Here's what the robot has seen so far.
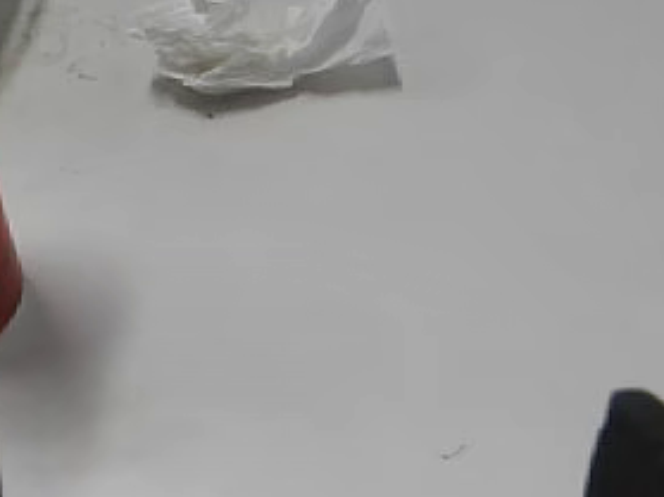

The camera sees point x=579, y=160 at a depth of 43.8 centimetres.
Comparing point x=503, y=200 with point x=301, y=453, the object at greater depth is point x=503, y=200.
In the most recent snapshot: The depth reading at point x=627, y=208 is 42.4 centimetres.
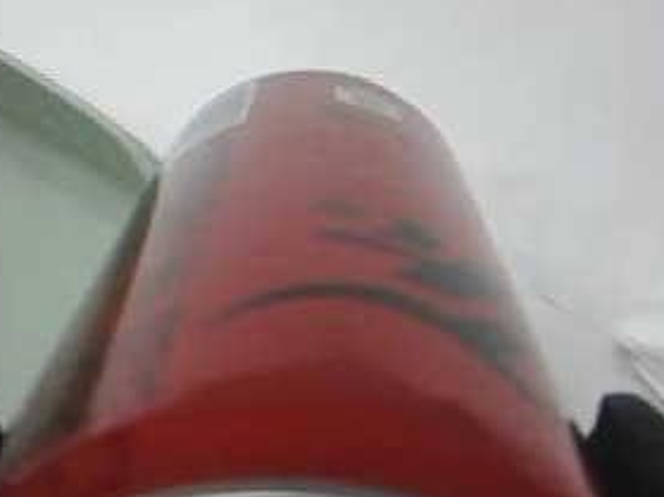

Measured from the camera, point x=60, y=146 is 45.0 centimetres away.
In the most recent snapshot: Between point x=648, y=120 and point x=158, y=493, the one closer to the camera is point x=158, y=493.
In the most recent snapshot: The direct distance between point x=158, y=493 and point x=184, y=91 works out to 38.6 centimetres.
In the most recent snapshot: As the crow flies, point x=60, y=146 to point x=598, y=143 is 20.5 centimetres.
